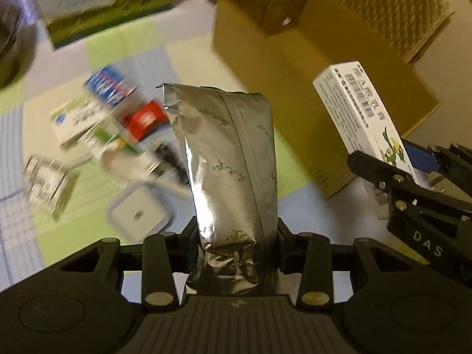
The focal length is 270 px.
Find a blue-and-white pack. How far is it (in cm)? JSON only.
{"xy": [111, 88], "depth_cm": 33.3}
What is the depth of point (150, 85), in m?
0.41
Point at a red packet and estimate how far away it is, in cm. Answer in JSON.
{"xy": [145, 119], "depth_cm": 36.2}
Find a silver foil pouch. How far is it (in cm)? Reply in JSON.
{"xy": [225, 160], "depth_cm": 11.6}
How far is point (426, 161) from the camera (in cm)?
19.5
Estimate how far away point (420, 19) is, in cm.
58.6
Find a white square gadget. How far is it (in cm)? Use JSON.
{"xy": [140, 215], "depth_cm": 28.2}
